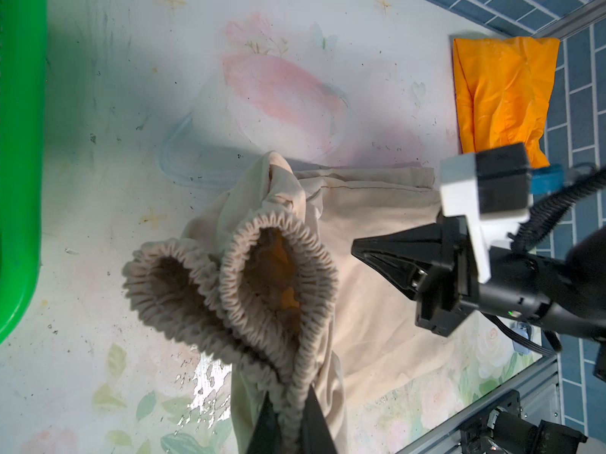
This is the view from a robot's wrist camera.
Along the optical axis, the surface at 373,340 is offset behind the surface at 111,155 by 5.2 inches.
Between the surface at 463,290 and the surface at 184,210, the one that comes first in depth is the surface at 463,290.
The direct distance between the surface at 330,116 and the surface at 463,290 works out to 10.7 inches.
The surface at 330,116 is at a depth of 14.8 inches.
